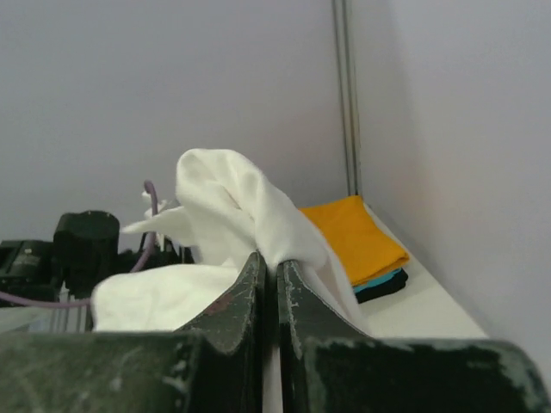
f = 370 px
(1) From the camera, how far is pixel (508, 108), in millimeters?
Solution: 461 millimeters
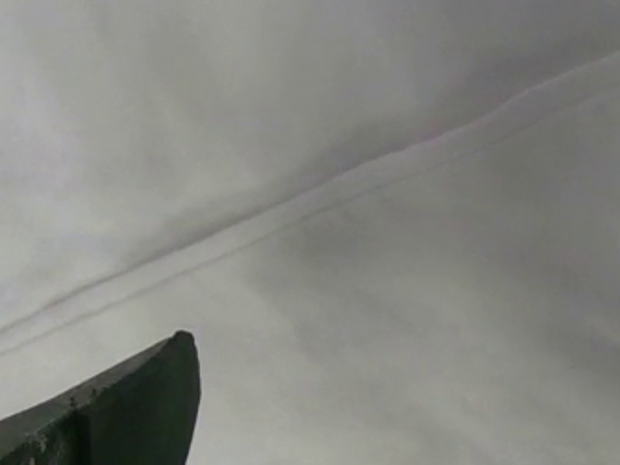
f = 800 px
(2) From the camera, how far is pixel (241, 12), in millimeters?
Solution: 153 millimeters
